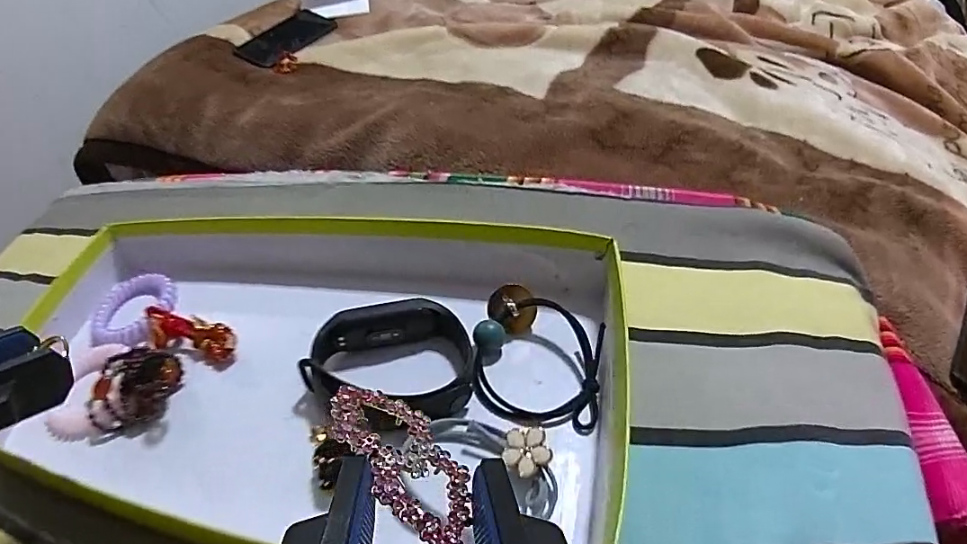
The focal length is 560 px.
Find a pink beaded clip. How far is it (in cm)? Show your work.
Position in the image: (419, 458)
Opposite edges: (389, 506), (452, 458)
Apparent size = √((452 - 389)² + (506 - 458)²) = 79 px
Actual size ≈ 1.9 cm
Distance from the camera = focal length · actual size / apparent size = 560 · 1.9 / 79 = 13.5 cm
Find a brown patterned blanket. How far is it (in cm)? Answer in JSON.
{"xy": [849, 109], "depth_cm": 48.9}
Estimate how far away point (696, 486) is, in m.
0.173
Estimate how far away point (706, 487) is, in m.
0.172
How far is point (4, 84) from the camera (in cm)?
100.2
